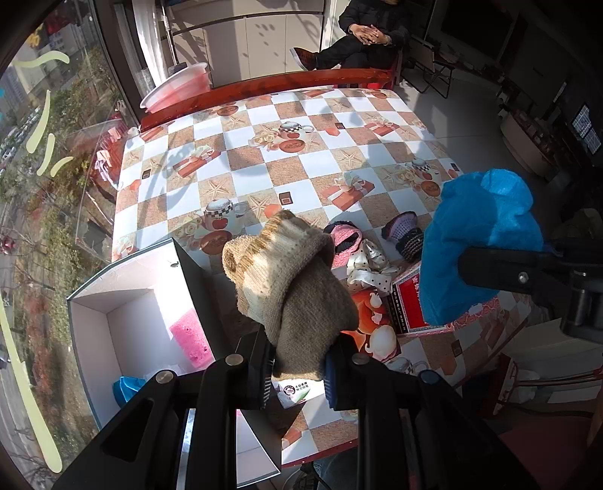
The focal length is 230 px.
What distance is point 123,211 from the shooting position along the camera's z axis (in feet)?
1.189

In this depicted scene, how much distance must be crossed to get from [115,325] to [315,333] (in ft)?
1.224

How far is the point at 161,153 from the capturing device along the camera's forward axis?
417mm

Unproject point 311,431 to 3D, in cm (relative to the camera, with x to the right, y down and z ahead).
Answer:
(2.1, 23.6, 24.9)

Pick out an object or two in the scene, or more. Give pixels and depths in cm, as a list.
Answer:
- beige knitted sock (294, 287): 8.6 cm
- table (264, 166): 40.7 cm
- open white box (124, 312): 29.3 cm

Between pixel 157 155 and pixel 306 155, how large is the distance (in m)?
0.334

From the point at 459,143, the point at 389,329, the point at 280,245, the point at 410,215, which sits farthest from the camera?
the point at 459,143

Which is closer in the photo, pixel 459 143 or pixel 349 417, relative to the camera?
pixel 349 417

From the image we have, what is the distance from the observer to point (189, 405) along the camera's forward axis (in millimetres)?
64

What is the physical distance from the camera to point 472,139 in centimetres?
139.9

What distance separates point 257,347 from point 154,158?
51.4 centimetres

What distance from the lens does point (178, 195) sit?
14.93 inches

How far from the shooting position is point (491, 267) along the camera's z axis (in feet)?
0.253

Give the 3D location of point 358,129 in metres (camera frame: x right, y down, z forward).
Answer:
(0.143, -0.293, 0.461)

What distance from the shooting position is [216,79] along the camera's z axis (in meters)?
1.269

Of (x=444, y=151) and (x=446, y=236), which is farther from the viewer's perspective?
(x=444, y=151)

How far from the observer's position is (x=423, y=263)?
0.119m

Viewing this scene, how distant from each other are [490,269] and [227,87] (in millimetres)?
957
